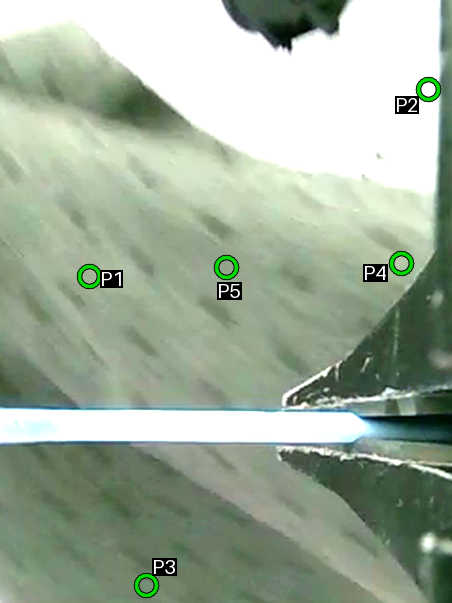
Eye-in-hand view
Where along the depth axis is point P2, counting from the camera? 62.6cm
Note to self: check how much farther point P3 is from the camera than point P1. 5.9cm
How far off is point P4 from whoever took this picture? 20.9cm
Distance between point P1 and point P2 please 47.2cm
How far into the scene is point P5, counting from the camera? 22.0cm
